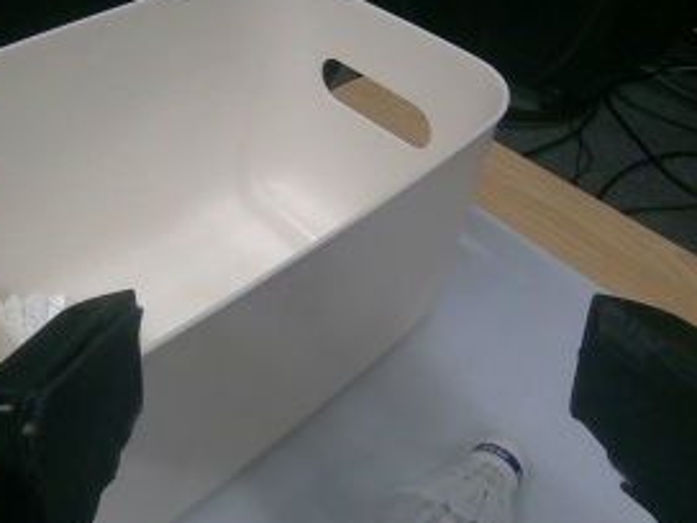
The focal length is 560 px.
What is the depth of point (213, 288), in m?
0.350
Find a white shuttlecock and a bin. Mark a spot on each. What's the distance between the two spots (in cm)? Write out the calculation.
White shuttlecock: pixel (452, 519), depth ≈ 26.3 cm
Bin: pixel (144, 206), depth ≈ 35.2 cm
Gap across the image ≈ 23.5 cm
Depth gap = 35.2 - 26.3 = 8.9 cm
Distance = sqrt(gap across the image^2 + depth gap^2) = sqrt(23.5^2 + 8.9^2) = 25.1 cm
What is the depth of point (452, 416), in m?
0.298
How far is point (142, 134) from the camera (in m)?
0.324
